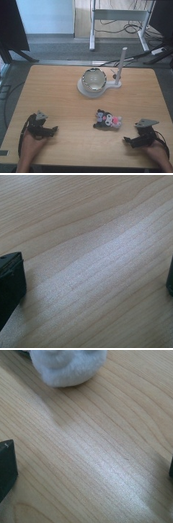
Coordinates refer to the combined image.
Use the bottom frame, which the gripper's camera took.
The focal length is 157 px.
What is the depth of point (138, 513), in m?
0.088
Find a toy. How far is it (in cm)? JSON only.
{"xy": [68, 366], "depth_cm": 9.9}
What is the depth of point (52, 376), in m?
0.104
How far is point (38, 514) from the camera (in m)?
0.088
